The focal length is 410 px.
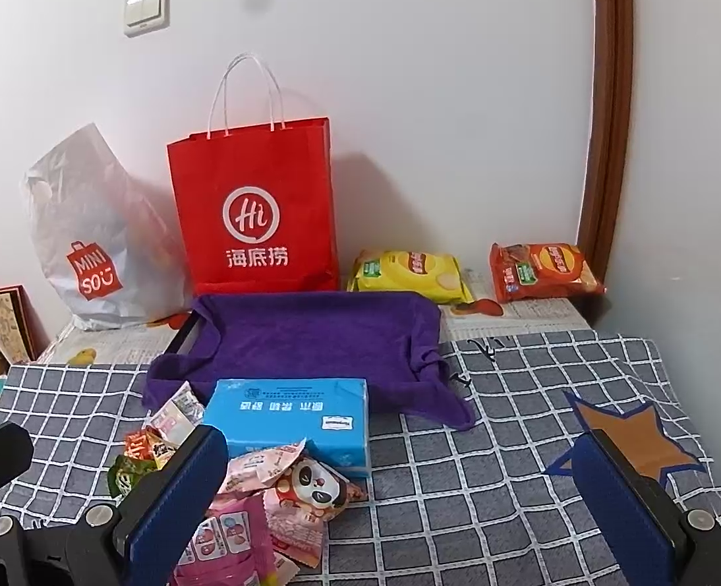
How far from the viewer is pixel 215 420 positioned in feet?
1.127

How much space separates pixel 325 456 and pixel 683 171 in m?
0.597

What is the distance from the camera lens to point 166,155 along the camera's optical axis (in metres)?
0.629

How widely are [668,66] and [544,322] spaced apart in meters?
0.465

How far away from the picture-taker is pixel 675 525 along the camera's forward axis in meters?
0.052

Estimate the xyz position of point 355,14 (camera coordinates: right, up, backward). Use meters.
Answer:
(-0.019, 0.442, -0.535)

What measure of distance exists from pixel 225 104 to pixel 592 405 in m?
0.690

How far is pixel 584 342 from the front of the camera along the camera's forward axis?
19.69 inches

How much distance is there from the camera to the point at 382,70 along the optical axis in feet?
1.908

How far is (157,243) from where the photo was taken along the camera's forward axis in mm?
574

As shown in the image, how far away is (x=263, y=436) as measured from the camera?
32.9cm

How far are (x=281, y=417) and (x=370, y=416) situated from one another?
111 mm

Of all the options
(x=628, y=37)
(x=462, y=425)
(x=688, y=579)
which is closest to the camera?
(x=688, y=579)

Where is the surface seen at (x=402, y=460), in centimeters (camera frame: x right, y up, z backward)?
(3.8, -15.9, -36.2)

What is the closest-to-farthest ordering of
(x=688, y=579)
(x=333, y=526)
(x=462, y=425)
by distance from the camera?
1. (x=688, y=579)
2. (x=333, y=526)
3. (x=462, y=425)

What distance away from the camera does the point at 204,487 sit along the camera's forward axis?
0.299ft

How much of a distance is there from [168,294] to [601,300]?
78.4 cm

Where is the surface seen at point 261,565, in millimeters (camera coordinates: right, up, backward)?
(-72, -182, -225)

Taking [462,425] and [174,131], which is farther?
[174,131]

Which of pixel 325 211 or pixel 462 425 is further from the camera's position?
pixel 325 211

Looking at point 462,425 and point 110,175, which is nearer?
point 462,425

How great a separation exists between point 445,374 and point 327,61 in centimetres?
50.2

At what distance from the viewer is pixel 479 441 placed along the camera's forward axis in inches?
14.70
